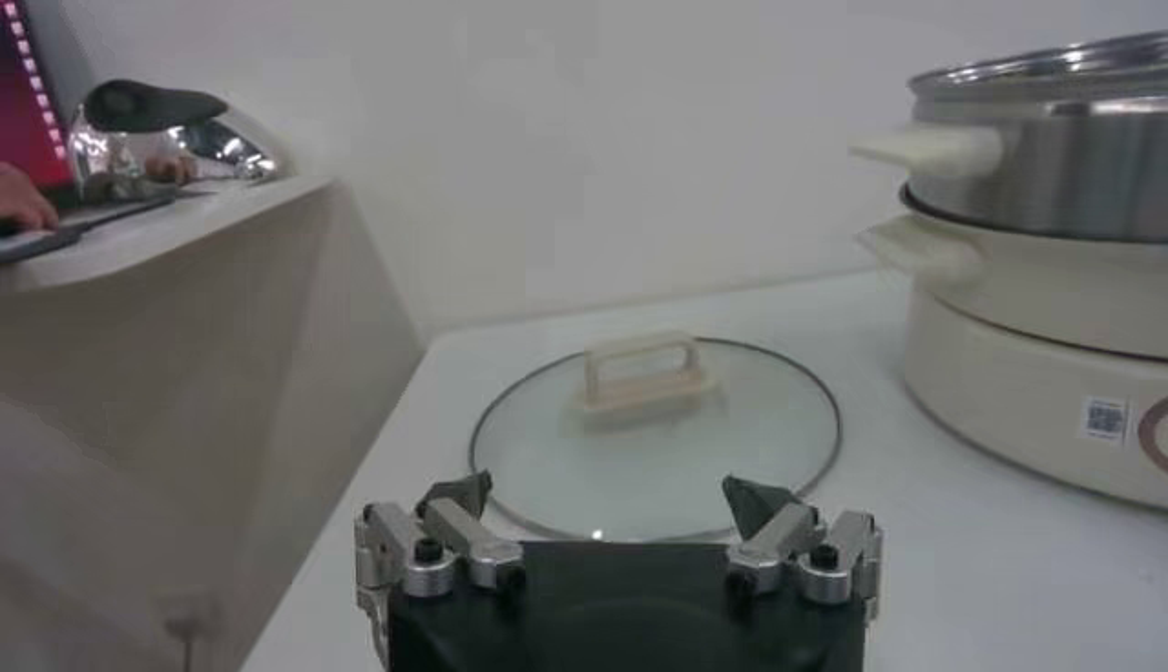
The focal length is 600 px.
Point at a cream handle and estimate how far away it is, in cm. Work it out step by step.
Position in the image: (623, 393)
Edges: (586, 381), (697, 360)
Span in pixels = sqrt((697 - 586)^2 + (381 - 360)^2) = 113 px
Actual span ≈ 8.6 cm
Distance from the camera = focal length * actual span / span in pixels = 600 * 8.6 / 113 = 45.7 cm
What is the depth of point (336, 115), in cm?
62.4
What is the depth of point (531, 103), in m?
0.616
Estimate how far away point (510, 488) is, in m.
0.414
